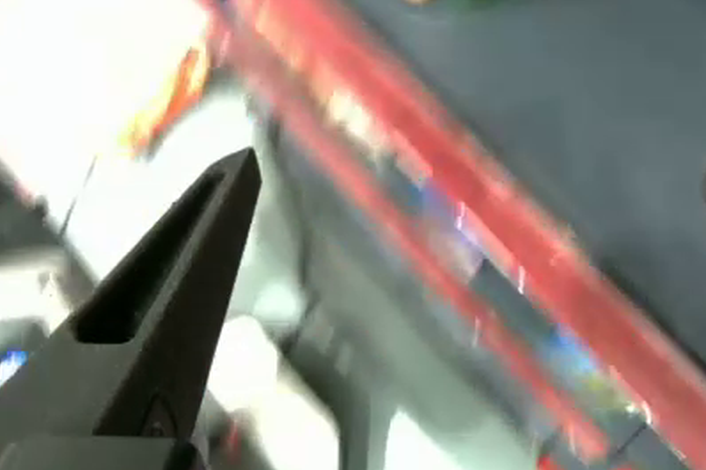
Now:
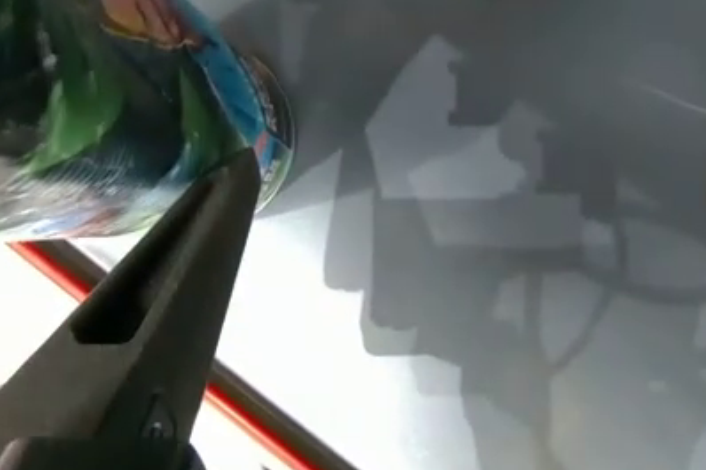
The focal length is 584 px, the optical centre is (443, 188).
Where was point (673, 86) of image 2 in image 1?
out of view
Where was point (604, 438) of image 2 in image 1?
[687, 180]
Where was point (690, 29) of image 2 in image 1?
out of view
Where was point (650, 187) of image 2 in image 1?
out of view
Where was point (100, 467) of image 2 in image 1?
on the gripper
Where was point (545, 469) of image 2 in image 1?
[637, 191]
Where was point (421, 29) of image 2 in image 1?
out of view
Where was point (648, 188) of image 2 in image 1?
out of view
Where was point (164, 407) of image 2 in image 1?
on the gripper
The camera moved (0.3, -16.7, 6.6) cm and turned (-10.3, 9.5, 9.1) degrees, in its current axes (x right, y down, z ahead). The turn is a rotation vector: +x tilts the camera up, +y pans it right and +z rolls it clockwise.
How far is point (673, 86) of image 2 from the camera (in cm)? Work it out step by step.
Match in image 1: out of view, so can't triangulate
Estimated depth ≈ 24.6 cm
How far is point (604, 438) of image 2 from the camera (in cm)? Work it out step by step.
Match in image 1: (687, 180)
Lens distortion: small
With the camera's turn undone = (687, 180) rotated by (10.3, -9.5, -9.1) degrees = (572, 47)
Parallax in y = 47 - 438 = -391 px
Pixels from centre = 47 - 188 = -141 px
Depth = (focal length * move down - pixels from centre * move ahead) / parallax = (584 * (-16.7) - (-141) * 6.6) / (-391) = (-9752.8 - (-930.6)) / (-391) = -8822.2 / (-391) = 22.6 cm
